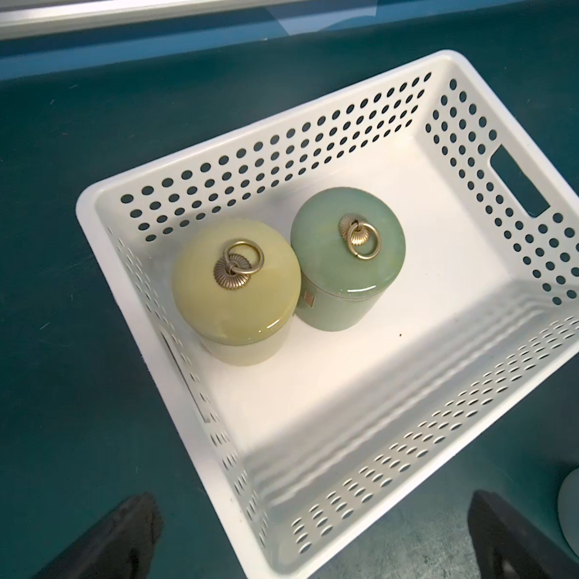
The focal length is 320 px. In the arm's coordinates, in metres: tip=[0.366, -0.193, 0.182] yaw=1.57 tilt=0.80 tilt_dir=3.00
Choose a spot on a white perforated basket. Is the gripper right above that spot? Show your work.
White perforated basket: at (385, 360)
Going straight down, the gripper lands at: (287, 454)
Gap right in the image ~ 0.085 m
Gap up in the image ~ 0.069 m
Image right, in the arm's axes = (cos(yaw), sin(yaw)) = (cos(1.57), sin(1.57)) = (0.001, 1.000)
Image up, in the arm's axes = (-sin(yaw), cos(yaw)) = (-1.000, 0.001)
Move = gap right * image right + gap up * image up = 0.085 * (0.001, 1.000) + 0.069 * (-1.000, 0.001) = (-0.069, 0.085) m
New position = tip + move = (0.366, -0.193) + (-0.069, 0.085) = (0.297, -0.108) m
Distance to move = sqrt((-0.069)**2 + 0.085**2) = 0.109 m
Lined up (within 0.02 m)? 0.109 >= 0.02, so no
